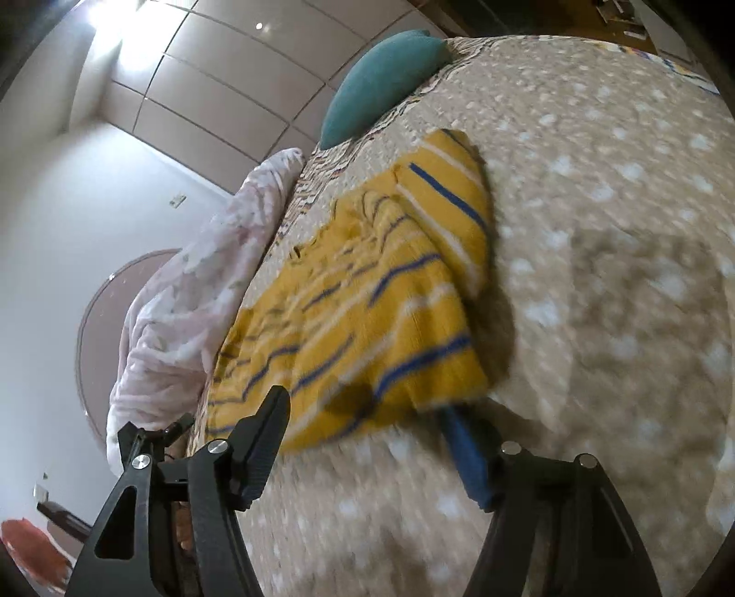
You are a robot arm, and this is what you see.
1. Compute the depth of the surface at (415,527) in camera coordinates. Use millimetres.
99 mm.
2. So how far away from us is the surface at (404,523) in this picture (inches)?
4.1 in.
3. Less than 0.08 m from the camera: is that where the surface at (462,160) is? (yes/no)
No.
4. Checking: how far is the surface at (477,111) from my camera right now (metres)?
0.215 m.
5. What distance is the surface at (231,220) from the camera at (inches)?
31.0 in.
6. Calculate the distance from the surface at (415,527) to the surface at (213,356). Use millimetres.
687 mm.
